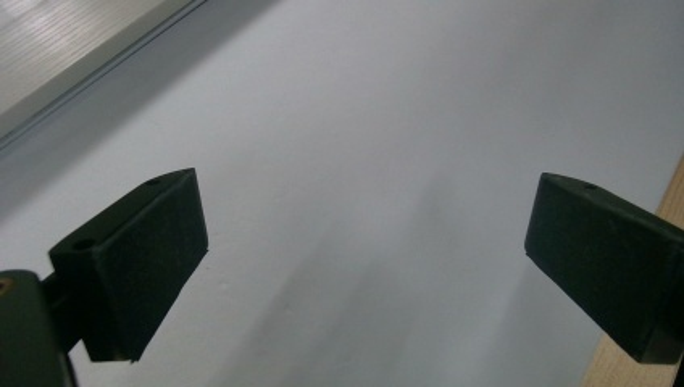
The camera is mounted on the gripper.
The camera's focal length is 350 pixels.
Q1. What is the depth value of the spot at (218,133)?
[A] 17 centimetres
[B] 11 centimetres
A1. [A]

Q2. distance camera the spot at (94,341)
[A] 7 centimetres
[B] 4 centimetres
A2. [A]

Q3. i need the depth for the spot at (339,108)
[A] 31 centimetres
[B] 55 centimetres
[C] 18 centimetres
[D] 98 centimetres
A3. [C]

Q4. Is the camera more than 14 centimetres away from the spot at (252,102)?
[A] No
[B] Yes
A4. [B]

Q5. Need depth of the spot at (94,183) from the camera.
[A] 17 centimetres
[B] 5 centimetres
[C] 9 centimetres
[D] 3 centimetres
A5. [A]

